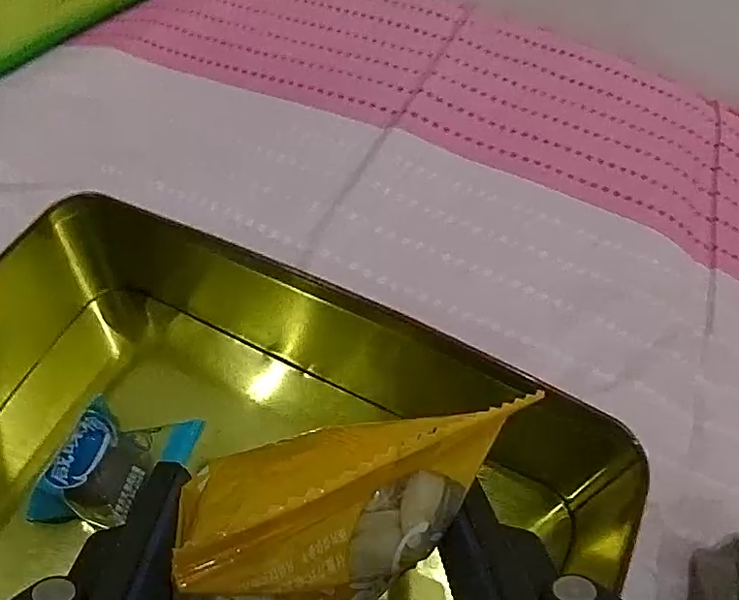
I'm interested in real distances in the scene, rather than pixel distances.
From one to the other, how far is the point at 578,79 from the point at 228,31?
0.196m

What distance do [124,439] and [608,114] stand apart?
10.65 inches

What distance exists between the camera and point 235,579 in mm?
83

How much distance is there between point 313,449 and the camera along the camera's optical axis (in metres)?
0.095

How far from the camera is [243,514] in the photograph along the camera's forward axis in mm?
85

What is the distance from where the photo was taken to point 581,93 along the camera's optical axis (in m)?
0.293

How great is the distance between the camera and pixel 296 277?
5.78 inches

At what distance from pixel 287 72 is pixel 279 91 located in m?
0.018

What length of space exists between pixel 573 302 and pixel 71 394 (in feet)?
0.578

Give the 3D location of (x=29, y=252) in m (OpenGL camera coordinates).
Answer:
(-0.097, 0.015, -0.152)

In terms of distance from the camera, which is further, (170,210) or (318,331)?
(170,210)

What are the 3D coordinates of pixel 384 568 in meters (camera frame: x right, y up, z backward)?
(0.003, -0.044, -0.092)

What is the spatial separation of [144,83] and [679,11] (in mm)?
298

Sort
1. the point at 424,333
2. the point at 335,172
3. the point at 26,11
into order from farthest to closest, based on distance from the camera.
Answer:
the point at 26,11, the point at 335,172, the point at 424,333

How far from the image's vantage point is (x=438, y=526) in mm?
95

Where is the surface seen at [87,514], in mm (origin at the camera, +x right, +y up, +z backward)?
(-72, -55, -135)

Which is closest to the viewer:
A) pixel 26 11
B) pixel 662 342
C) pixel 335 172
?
pixel 662 342

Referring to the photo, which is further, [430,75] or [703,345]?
[430,75]

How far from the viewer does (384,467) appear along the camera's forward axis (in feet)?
0.296

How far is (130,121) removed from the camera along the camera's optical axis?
0.256 m

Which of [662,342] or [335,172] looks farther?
[335,172]

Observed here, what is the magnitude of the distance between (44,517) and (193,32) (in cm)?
27.2

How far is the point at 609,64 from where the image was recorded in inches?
12.27
